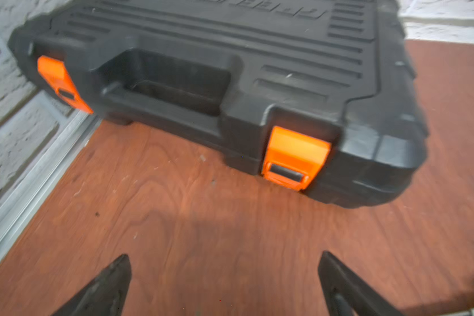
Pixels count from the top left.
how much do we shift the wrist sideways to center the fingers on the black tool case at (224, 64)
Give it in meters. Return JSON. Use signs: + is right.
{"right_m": -0.002}
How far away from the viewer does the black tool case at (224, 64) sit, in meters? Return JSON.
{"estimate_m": 0.148}
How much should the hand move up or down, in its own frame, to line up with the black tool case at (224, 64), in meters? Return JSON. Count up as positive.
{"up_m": 0.077}
